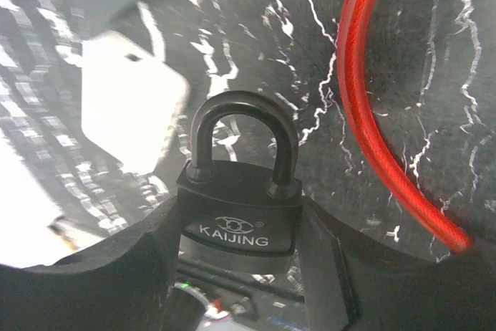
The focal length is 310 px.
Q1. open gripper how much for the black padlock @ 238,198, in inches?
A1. 2.1 inches

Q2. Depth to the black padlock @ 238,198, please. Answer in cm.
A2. 12.8 centimeters

